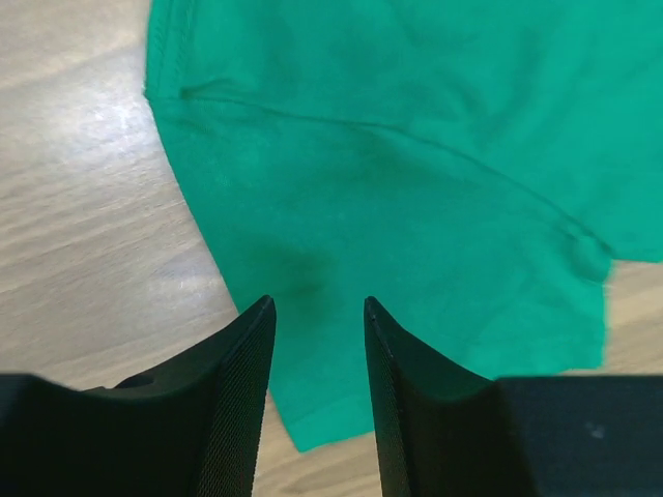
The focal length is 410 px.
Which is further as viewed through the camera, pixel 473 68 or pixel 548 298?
pixel 548 298

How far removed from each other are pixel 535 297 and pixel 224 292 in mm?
145

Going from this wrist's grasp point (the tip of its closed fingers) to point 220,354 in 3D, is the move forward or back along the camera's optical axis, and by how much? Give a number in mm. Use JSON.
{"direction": "back", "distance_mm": 59}

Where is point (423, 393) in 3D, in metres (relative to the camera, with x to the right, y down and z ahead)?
(0.013, 0.021, 0.059)

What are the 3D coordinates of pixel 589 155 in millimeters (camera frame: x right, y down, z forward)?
(109, -42, 171)

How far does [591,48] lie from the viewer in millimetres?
154

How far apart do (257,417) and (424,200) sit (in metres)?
0.10

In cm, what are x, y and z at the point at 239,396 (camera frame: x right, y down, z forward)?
(-2.1, 3.2, 9.2)

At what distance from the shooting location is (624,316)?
0.21 m

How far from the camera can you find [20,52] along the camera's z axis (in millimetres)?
132

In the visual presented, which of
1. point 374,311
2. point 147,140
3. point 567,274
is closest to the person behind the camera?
point 374,311

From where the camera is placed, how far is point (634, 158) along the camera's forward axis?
17.5 cm

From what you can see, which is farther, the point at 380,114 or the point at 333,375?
the point at 333,375

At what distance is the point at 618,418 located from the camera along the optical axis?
0.100 ft

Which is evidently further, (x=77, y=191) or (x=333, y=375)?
(x=333, y=375)

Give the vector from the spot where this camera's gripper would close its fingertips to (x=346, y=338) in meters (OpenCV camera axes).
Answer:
(0.012, 0.020, 0.037)

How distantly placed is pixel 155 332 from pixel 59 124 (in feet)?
0.29

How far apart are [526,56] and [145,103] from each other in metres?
0.14

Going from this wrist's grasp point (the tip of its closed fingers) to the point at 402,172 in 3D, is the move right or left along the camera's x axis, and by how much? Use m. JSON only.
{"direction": "right", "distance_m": 0.034}

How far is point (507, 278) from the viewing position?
0.19 meters

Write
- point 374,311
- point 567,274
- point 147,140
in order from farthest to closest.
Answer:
point 567,274, point 147,140, point 374,311

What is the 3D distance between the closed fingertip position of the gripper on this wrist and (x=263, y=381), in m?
0.04

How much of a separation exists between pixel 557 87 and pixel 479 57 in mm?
36

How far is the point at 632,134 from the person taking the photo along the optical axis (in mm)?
170

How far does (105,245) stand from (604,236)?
0.714 feet

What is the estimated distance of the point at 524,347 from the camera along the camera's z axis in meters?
0.20

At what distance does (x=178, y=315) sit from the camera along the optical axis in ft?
0.56
